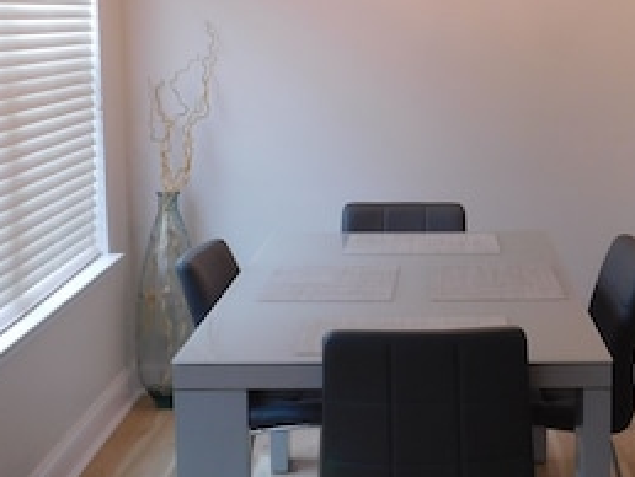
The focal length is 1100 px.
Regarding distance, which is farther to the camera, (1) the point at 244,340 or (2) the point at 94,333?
(2) the point at 94,333

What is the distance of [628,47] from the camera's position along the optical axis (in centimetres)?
417

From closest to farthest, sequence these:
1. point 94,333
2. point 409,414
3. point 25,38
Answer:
point 409,414 < point 25,38 < point 94,333

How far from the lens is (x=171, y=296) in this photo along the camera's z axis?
4304 mm

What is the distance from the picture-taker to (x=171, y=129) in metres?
4.42

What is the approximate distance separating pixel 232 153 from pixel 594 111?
57.2 inches

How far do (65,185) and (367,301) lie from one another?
1.51 meters

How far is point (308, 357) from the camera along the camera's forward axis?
7.59ft

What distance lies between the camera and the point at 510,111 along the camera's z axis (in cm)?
428

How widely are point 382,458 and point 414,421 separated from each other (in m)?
0.11

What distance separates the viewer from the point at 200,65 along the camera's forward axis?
14.4ft

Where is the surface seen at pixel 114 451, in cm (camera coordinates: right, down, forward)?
(-70, 74, 396)

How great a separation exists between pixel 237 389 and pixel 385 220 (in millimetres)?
1514

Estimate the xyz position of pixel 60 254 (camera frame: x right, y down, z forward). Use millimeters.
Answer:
(-871, 49, 3808)

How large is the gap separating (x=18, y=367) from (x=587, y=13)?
245 cm

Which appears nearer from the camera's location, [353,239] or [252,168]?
[353,239]

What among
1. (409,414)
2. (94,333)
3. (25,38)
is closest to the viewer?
(409,414)

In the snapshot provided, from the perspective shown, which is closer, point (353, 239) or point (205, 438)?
point (205, 438)

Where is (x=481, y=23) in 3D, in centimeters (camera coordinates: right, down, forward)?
(65, -85, 423)

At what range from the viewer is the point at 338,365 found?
7.18 feet

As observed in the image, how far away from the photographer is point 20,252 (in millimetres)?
3418

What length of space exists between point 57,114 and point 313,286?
1307 millimetres

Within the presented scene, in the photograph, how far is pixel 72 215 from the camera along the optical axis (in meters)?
3.92
